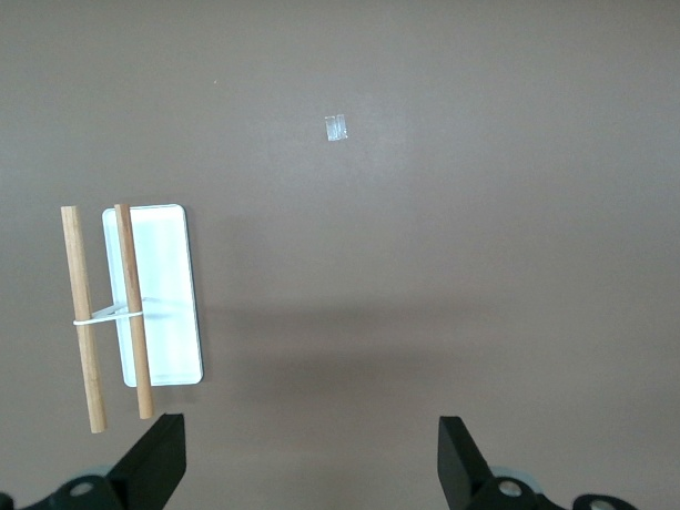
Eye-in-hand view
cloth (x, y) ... can't see any cloth
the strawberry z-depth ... not visible
white tray visible ... yes
